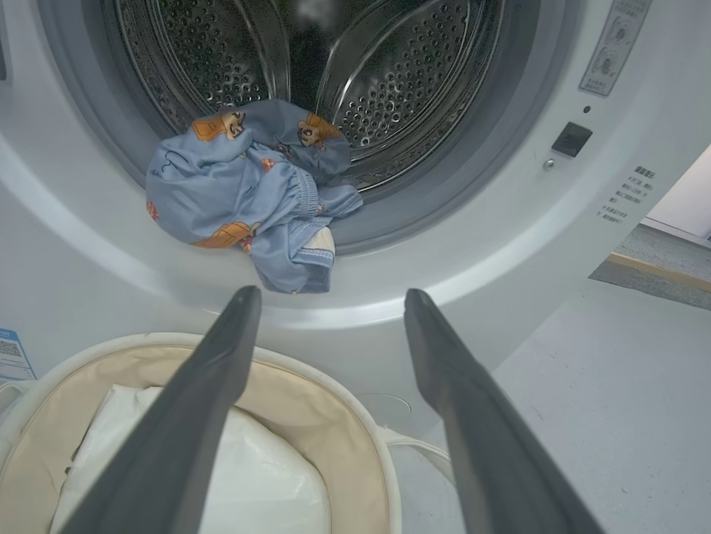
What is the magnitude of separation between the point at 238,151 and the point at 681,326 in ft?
4.360

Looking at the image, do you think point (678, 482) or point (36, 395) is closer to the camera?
point (36, 395)

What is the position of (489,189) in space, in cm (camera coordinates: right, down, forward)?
(10.6, -6.2, 28.9)

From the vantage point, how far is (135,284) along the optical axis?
29.6 centimetres

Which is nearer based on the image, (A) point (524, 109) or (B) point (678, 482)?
(A) point (524, 109)

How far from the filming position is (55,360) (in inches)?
14.68

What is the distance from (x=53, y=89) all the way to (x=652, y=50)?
0.372 meters

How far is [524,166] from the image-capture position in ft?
0.909

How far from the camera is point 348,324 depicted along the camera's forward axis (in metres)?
0.357

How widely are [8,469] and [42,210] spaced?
177mm

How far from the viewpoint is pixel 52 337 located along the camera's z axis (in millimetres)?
344

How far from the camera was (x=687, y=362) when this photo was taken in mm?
937

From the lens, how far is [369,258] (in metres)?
0.325

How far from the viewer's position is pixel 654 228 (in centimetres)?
130.4

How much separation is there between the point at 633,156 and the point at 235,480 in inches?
16.91

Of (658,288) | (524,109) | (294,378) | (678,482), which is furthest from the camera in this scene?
(658,288)

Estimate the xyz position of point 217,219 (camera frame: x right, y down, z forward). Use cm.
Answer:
(-10.0, -3.4, 25.6)

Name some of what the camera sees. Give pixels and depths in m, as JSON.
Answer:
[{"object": "clothes", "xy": [239, 193], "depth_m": 0.256}]
